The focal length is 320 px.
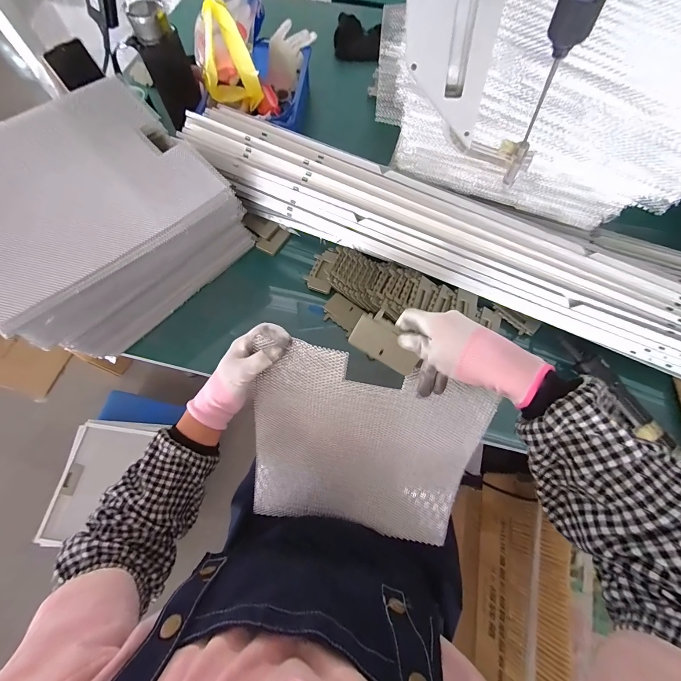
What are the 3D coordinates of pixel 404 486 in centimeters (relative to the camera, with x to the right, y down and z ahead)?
(10.4, 23.9, 51.9)

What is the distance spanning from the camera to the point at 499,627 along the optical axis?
2.169ft

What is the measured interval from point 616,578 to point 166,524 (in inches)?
17.64

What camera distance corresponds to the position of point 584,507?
0.275 m

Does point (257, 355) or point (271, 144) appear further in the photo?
point (271, 144)

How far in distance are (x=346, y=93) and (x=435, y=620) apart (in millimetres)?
1175

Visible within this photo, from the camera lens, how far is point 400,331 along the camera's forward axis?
0.372 m

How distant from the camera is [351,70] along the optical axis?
86.3cm

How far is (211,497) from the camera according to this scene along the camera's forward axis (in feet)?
3.503

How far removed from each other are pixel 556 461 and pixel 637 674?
131 mm

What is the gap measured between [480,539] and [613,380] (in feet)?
1.805

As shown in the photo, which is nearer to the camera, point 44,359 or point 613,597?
point 613,597

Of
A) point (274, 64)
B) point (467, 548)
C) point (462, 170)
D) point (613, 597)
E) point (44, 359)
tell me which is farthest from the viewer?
point (44, 359)

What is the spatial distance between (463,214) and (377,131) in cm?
54.6

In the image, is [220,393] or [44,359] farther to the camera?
[44,359]

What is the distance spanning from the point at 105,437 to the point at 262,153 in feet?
3.265

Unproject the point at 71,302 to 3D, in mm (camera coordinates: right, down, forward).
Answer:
(-357, -51, 420)

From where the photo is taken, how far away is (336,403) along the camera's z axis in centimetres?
43.9

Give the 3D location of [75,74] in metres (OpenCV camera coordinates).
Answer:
(-0.483, -0.486, 0.578)

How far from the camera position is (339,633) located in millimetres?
253

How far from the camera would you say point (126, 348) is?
1.777 ft

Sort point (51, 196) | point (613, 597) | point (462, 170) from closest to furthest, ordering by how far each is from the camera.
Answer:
1. point (613, 597)
2. point (462, 170)
3. point (51, 196)

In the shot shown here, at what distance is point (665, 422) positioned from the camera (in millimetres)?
515
